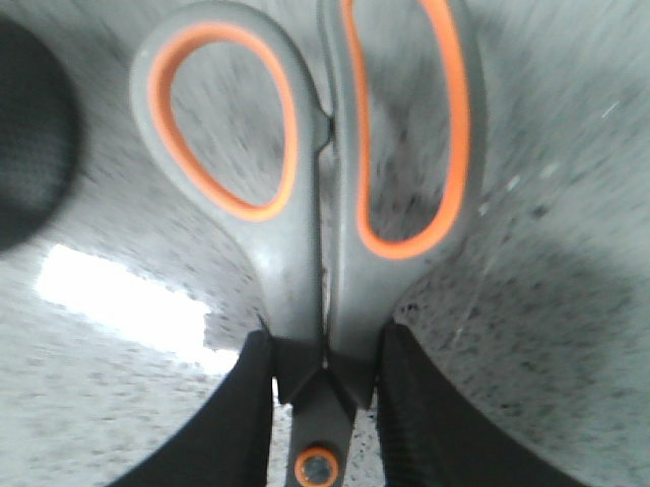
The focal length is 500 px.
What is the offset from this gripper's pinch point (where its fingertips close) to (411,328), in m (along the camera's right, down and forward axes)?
(0.028, 0.001, 0.052)

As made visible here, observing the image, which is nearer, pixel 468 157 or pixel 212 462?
pixel 212 462

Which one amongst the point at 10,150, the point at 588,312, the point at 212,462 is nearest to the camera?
the point at 212,462

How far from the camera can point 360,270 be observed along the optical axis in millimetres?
110

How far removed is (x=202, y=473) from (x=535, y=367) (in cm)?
13.7

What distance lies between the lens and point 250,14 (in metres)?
0.09

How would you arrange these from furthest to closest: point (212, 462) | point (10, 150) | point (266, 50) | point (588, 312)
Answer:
point (588, 312)
point (10, 150)
point (266, 50)
point (212, 462)

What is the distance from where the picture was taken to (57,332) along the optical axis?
17.1cm

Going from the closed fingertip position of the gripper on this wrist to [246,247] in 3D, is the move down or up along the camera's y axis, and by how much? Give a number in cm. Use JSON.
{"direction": "up", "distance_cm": 2.9}

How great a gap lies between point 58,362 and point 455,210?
143 millimetres

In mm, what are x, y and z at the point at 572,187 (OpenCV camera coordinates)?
(82, -15, 169)

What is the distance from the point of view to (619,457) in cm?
17.0

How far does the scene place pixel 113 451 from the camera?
0.17 m

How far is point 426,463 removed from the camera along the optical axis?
6.9 centimetres

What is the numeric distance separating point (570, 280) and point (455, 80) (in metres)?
0.09

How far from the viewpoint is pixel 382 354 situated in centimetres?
10.4

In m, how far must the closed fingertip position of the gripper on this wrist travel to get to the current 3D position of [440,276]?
0.07

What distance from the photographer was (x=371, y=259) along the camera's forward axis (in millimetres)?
111

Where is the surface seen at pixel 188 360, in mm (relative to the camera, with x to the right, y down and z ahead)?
(-48, 44, 171)

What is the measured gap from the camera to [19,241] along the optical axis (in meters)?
0.17

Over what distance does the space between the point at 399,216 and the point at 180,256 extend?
7.6 cm

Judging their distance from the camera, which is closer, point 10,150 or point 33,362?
point 10,150

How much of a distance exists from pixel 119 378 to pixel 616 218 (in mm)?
177

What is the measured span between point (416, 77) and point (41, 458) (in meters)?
0.18

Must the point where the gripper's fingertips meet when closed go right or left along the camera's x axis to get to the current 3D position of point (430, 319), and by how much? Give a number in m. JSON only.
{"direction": "right", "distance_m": 0.034}

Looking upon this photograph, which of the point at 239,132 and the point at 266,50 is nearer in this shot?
the point at 266,50

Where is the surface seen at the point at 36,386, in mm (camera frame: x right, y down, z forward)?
(-100, 52, 171)
